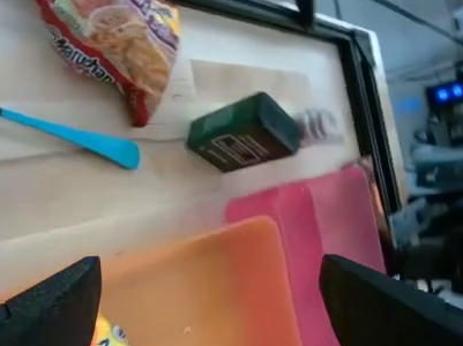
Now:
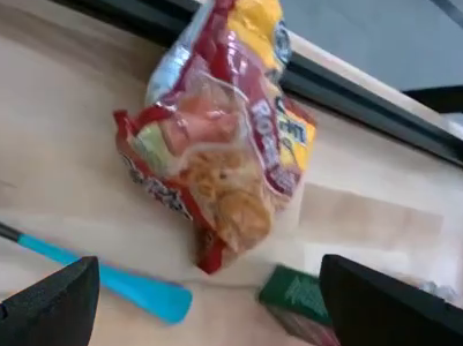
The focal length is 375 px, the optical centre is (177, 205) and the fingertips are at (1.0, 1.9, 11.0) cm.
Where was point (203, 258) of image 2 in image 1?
[136, 119]
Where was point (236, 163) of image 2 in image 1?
[125, 19]
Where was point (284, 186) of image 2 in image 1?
[164, 36]
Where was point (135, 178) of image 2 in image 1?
[63, 50]
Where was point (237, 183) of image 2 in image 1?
[131, 33]
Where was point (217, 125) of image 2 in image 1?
out of view
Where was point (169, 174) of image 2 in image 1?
[84, 36]
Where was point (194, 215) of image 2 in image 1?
[114, 74]
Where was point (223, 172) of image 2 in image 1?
[119, 27]
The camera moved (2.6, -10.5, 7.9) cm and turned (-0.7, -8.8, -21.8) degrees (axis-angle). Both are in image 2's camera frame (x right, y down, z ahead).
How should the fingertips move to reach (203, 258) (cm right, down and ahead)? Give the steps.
In image 1: (136, 119)
Lens distortion: small
With the camera's turn undone = (136, 119) rotated by (0.7, 8.8, 21.8) degrees = (228, 116)
Disparity in y = 116 - 258 = -142 px
Pixels from centre = 116 - 205 = -89 px
Depth = (focal length * move down - pixels from centre * move ahead) / disparity = (375 * (-10.5) - (-89) * 7.9) / (-142) = (-3937.5 - (-703.1)) / (-142) = -3234.4 / (-142) = 22.8 cm
Right of the camera = (x - centre x) * depth / focal length = (203 - 177) * 22.8 / 375 = 1.6 cm
Down from the camera = (y - centre y) * depth / focal length = (258 - 205) * 22.8 / 375 = 3.2 cm
From the fingertips = (right, down, depth) - fingertips = (1.6, 3.2, 22.8) - (1.0, 1.9, 11.0) = (0.6, 1.3, 11.8) cm
Between the fingers? no
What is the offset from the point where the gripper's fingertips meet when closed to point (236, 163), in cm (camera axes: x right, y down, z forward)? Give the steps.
In image 1: (125, 19)
Lens distortion: small
With the camera's turn undone = (125, 19) rotated by (0.7, 8.8, 21.8) degrees = (256, 17)
Disparity in y = 17 - 163 = -146 px
Pixels from centre = 17 - 205 = -188 px
Depth = (focal length * move down - pixels from centre * move ahead) / disparity = (375 * (-10.5) - (-188) * 7.9) / (-146) = (-3937.5 - (-1485.2)) / (-146) = -2452.3 / (-146) = 16.8 cm
Right of the camera = (x - centre x) * depth / focal length = (236 - 177) * 16.8 / 375 = 2.6 cm
Down from the camera = (y - centre y) * depth / focal length = (163 - 205) * 16.8 / 375 = -1.9 cm
From the fingertips = (right, down, depth) - fingertips = (2.6, -1.9, 16.8) - (1.0, 1.9, 11.0) = (1.6, -3.8, 5.8) cm
Between the fingers? no
